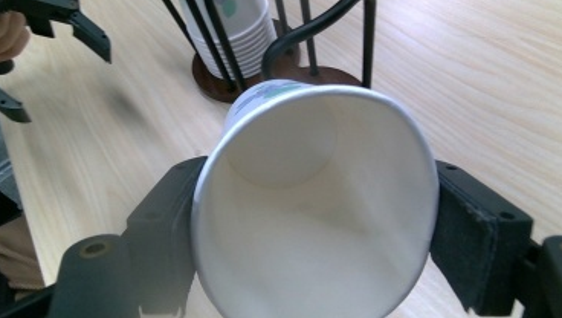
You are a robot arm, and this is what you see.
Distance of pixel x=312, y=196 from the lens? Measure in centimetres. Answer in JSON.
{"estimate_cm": 14.4}

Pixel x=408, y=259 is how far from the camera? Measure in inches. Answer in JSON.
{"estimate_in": 3.6}

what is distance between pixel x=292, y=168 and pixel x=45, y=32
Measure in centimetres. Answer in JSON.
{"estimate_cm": 27.4}

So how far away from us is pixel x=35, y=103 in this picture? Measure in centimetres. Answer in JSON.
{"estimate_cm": 36.6}

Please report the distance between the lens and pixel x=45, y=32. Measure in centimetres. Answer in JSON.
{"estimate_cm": 28.7}

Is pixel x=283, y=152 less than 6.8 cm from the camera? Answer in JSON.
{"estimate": false}

